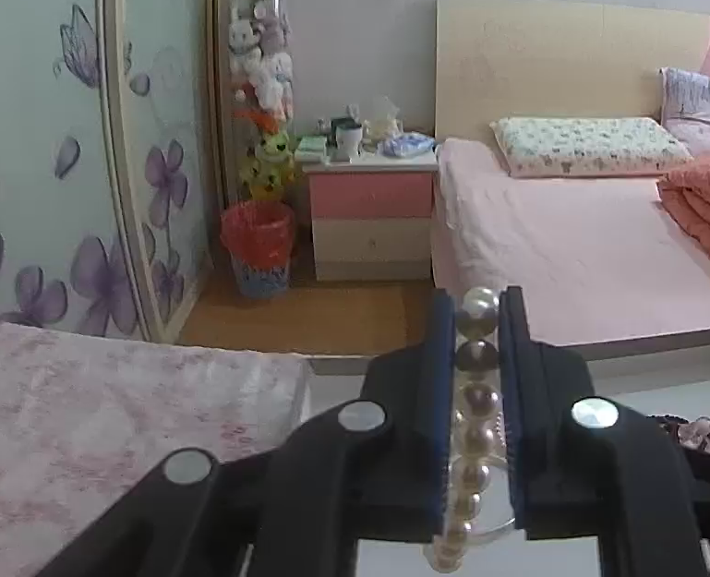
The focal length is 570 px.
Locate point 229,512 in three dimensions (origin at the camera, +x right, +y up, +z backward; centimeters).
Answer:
(-1.9, -3.3, -7.7)

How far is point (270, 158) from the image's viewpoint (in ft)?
6.56

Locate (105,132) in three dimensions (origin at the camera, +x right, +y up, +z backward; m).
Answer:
(-0.663, 0.362, -1.338)

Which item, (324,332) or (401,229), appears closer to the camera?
(324,332)

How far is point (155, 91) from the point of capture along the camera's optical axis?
157.7 cm

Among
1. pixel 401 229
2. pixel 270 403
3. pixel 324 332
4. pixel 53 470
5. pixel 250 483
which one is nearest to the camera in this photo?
pixel 250 483

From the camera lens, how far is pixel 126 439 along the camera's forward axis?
1.182 ft

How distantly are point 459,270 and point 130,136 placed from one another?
942 millimetres

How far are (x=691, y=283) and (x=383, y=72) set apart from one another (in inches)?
56.16

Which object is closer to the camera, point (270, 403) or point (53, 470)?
point (53, 470)

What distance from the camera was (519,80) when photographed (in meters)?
1.96

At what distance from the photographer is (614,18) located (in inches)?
71.93

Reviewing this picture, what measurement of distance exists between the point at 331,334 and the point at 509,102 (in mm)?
1086

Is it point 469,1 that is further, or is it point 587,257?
point 469,1

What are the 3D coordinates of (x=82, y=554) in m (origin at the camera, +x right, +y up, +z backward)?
(-0.037, -0.036, -0.063)

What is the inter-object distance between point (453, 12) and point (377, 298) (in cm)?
107.7

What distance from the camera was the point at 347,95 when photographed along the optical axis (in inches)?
82.81

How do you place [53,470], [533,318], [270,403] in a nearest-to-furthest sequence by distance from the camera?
[53,470], [270,403], [533,318]

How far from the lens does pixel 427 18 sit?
1.95 m

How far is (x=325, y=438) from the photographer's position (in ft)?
0.26

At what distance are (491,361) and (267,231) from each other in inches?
71.20

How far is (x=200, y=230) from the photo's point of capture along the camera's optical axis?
6.771 feet

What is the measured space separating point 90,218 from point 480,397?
1.38m
